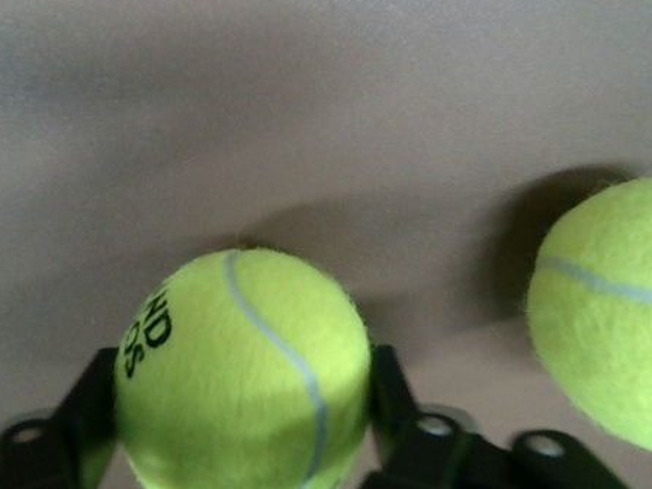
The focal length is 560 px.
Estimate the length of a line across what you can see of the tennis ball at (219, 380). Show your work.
Actual span: about 6.0 cm
Endpoints: (115, 380), (368, 380)
Span in the image = 368 - 115 = 253 px
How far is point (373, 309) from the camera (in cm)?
17.4
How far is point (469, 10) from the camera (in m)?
0.148
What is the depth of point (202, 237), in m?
0.167
